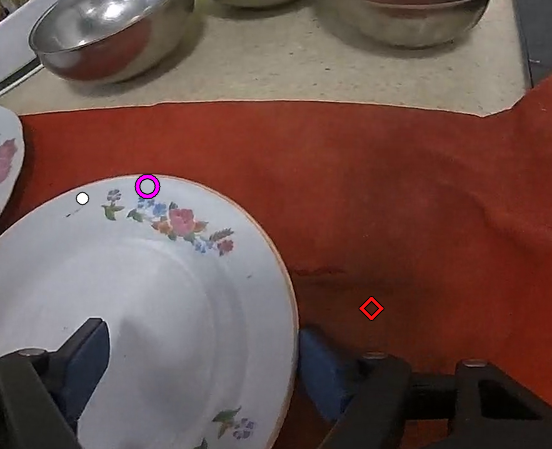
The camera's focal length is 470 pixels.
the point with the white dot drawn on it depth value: 8.2 inches
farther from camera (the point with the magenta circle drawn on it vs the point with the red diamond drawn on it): The point with the magenta circle drawn on it
